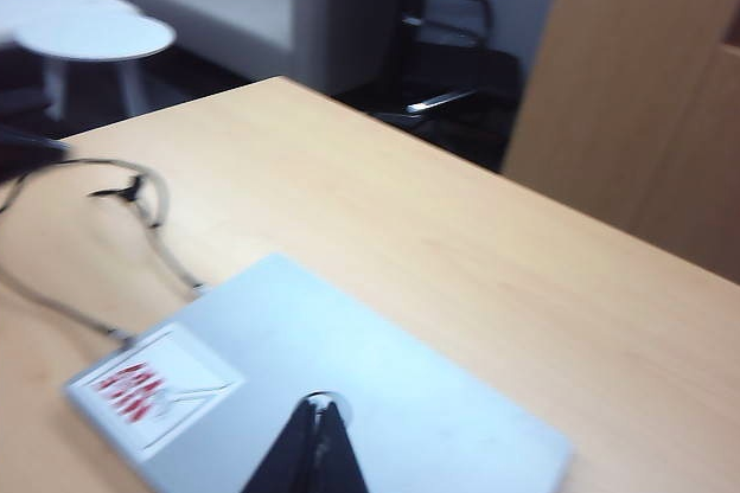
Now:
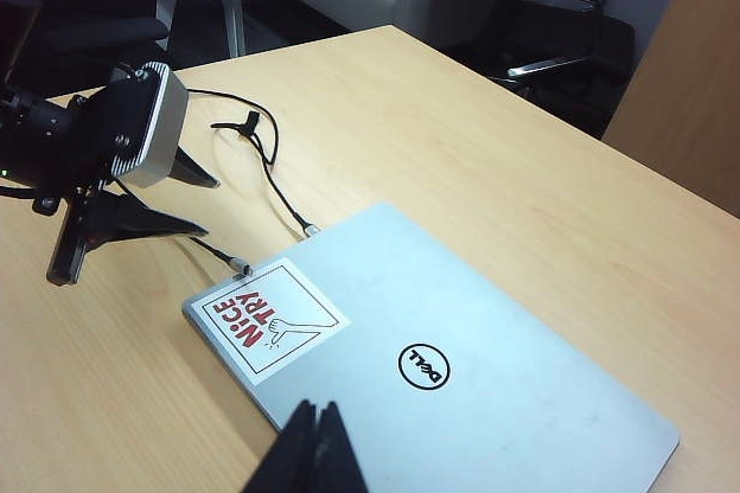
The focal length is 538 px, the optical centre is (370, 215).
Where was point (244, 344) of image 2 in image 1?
[130, 420]
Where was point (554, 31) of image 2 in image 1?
[446, 67]
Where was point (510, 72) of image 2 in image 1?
[409, 109]
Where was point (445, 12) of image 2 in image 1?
[343, 57]
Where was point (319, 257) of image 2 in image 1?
[209, 317]
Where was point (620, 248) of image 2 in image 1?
[507, 268]
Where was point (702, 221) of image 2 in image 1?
[579, 233]
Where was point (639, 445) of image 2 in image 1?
[532, 457]
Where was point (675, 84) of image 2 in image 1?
[558, 107]
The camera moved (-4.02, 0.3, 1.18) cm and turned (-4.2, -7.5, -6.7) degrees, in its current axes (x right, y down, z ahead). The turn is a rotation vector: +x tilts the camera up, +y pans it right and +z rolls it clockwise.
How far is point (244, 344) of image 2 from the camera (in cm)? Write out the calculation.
In image 1: (130, 420)
Lens distortion: small
Without the rotation = (130, 420) rotated by (4.2, 7.5, 6.7) degrees = (196, 344)
Parallax in x = 196 - 244 = -48 px
Pixels from centre = 196 - 370 = -174 px
Depth = (focal length × move right - pixels from centre × move ahead) / parallax = (538 × (-4.02) - (-174) × 1.18) / (-48) = (-2162.76 - (-205.32)) / (-48) = -1957.44 / (-48) = 40.8 cm
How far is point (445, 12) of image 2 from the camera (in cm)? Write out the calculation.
In image 1: (343, 57)
Lens distortion: small
Without the rotation = (343, 57) rotated by (4.2, 7.5, 6.7) degrees = (435, 14)
Parallax in x = 435 - 445 = -10 px
Pixels from centre = 435 - 370 = 65 px
Depth = (focal length × move right - pixels from centre × move ahead) / parallax = (538 × (-4.02) - 65 × 1.18) / (-10) = (-2162.76 - 76.7) / (-10) = -2239.46 / (-10) = 223.9 cm
